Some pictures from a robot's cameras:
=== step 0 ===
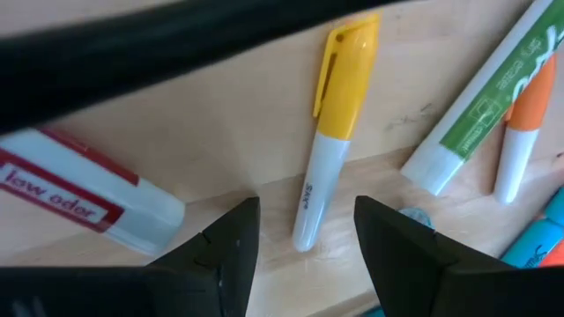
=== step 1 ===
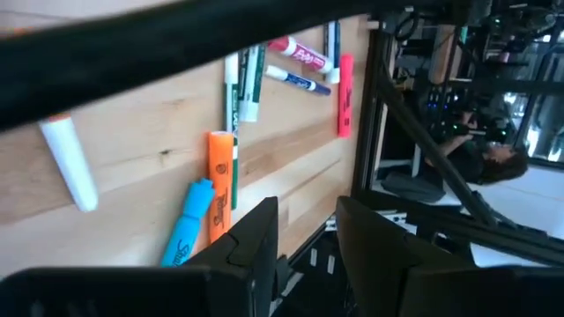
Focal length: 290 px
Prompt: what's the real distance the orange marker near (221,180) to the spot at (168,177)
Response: 40 millimetres

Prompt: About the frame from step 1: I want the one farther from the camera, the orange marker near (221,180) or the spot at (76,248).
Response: the orange marker near (221,180)

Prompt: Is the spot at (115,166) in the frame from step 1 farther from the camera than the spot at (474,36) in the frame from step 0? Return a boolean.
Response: true

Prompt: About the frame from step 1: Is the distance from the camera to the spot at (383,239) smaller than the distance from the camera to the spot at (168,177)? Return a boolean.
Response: true

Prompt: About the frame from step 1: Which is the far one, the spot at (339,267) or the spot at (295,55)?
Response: the spot at (339,267)

